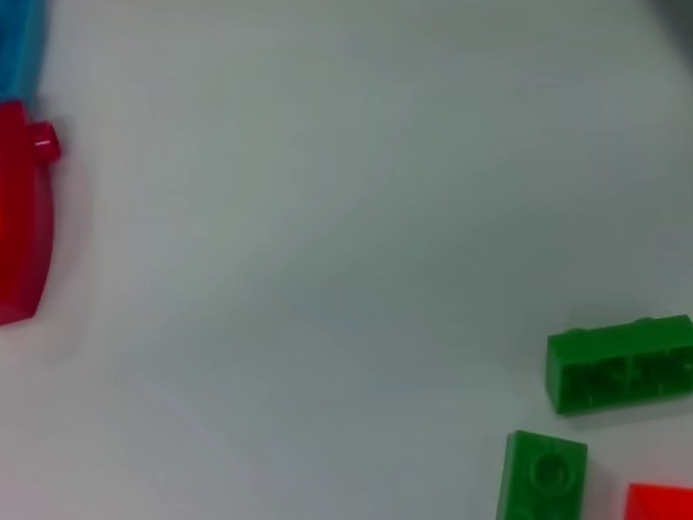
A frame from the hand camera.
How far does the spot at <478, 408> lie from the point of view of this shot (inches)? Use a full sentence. Measured from the camera, the spot at <478, 408> is 8.0 in away.
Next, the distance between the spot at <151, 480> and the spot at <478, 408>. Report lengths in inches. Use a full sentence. Going straight from the spot at <151, 480> to the spot at <478, 408> covers 2.9 in.
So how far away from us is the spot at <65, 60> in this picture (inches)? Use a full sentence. Seen from the camera, the spot at <65, 60> lies at a depth of 9.1 in.
